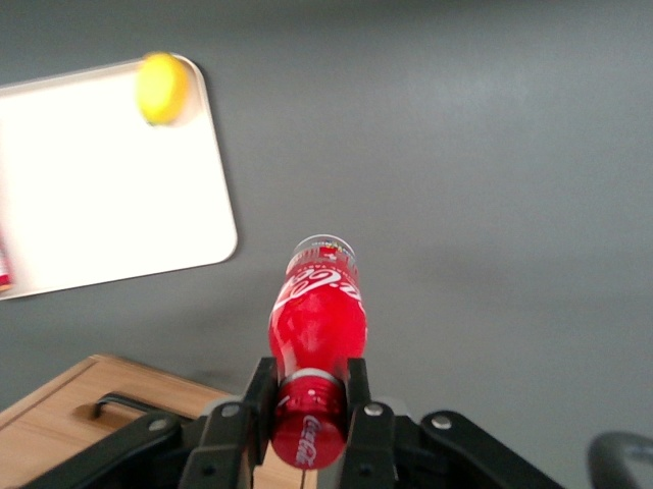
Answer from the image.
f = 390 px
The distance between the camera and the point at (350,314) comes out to 19.0 centimetres.
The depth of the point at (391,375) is 56.2 centimetres.
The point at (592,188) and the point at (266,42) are 46.5 centimetres apart.
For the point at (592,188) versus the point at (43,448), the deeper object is the point at (592,188).
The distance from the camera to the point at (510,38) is 48.9 centimetres.
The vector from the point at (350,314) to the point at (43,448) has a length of 36.1 centimetres.
